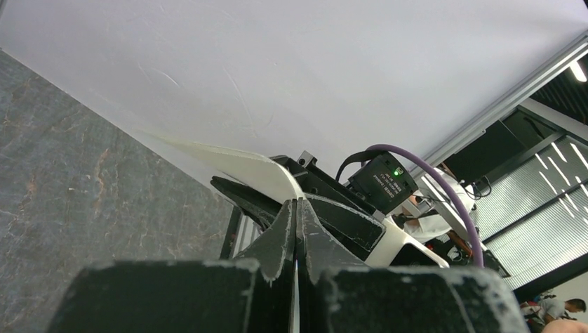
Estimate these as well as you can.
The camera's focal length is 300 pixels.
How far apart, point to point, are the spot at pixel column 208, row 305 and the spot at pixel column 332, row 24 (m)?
0.744 m.
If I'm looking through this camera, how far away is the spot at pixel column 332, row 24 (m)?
0.687 m.
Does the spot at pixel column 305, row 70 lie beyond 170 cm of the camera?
No.
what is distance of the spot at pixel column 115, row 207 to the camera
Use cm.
60.1 cm.
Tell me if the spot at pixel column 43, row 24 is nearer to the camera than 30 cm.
No.
